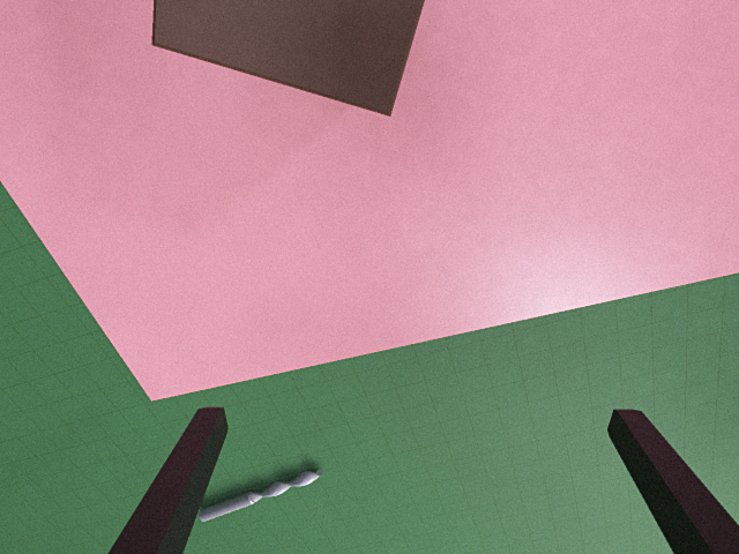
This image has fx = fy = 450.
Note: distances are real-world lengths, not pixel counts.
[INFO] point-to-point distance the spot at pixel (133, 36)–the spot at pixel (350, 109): 7.6 cm
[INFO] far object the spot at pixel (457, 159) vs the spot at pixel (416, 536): the spot at pixel (416, 536)
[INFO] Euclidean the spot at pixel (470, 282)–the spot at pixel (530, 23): 10.0 cm
